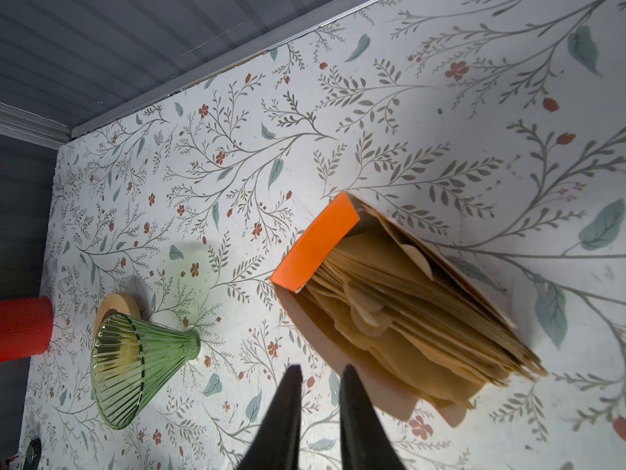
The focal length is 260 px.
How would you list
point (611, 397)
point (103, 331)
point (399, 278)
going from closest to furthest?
point (399, 278) < point (611, 397) < point (103, 331)

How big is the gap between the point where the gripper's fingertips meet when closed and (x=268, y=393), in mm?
194

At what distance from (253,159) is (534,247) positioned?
26.2cm

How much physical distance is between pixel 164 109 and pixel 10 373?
621 mm

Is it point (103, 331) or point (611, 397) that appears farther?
point (103, 331)

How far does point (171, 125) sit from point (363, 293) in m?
0.391

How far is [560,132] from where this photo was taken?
160 mm

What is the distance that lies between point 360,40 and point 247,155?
0.159m

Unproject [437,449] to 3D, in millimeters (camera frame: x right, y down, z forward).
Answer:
(87, 139, 182)

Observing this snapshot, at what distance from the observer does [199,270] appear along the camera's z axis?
0.327 metres

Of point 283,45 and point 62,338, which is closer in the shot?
point 283,45

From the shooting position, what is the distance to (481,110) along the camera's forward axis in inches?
7.25

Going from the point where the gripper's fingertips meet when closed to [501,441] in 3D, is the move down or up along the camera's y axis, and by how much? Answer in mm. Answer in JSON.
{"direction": "down", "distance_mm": 73}

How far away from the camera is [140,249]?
398 millimetres

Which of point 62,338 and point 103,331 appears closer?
point 103,331

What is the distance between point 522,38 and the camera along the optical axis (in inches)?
6.87

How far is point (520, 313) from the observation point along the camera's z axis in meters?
0.164

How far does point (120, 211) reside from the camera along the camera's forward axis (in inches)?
17.22

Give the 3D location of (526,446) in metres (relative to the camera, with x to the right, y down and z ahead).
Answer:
(0.130, 0.120, 0.158)

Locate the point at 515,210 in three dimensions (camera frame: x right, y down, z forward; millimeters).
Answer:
(135, -15, 169)

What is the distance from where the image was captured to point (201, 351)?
312mm

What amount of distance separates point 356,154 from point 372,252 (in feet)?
0.451

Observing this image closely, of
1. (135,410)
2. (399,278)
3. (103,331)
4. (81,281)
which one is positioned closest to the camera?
(399,278)

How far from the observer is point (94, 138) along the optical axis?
51.5 cm

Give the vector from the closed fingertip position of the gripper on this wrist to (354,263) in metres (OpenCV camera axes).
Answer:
(0.016, -0.037, 0.021)

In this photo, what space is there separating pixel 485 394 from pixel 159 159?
0.454 m

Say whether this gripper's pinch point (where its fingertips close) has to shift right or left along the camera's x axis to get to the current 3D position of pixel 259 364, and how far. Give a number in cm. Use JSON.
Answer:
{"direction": "left", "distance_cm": 5.5}
